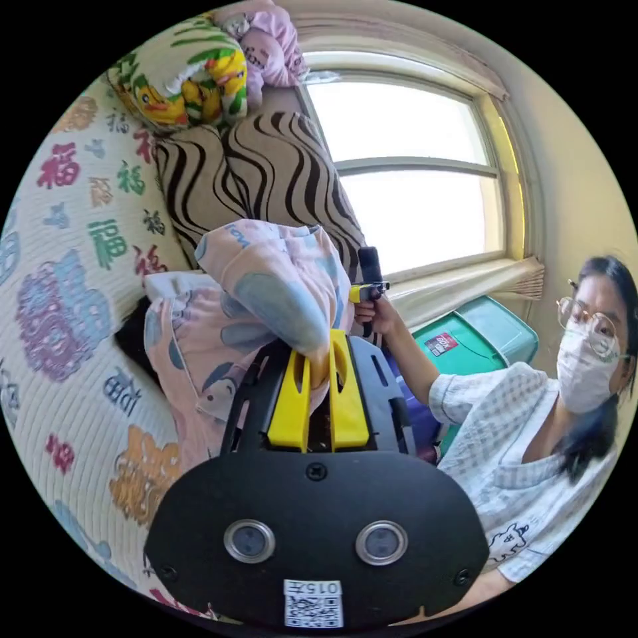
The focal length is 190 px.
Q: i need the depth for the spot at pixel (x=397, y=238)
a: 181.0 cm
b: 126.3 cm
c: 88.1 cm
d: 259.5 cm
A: c: 88.1 cm
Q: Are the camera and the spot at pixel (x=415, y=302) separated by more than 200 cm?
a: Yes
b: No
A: b: No
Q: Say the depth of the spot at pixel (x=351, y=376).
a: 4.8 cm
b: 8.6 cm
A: b: 8.6 cm
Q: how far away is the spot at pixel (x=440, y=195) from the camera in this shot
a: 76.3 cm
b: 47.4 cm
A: a: 76.3 cm
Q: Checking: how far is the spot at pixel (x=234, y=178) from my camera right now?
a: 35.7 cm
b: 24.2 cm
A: a: 35.7 cm
